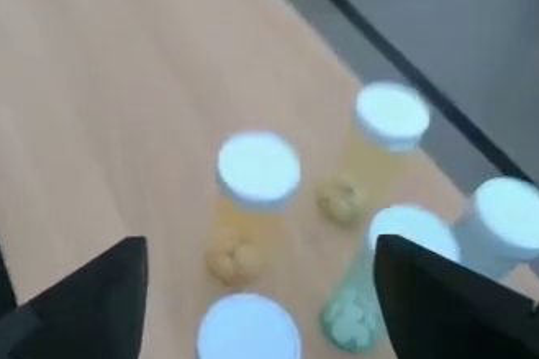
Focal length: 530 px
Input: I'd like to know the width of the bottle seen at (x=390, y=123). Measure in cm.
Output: 2.3 cm.
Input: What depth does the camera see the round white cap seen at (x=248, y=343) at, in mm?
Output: 132 mm.
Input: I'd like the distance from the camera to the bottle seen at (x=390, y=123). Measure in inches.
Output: 7.3 in.
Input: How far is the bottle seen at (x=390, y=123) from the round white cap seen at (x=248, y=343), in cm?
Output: 9.7 cm.
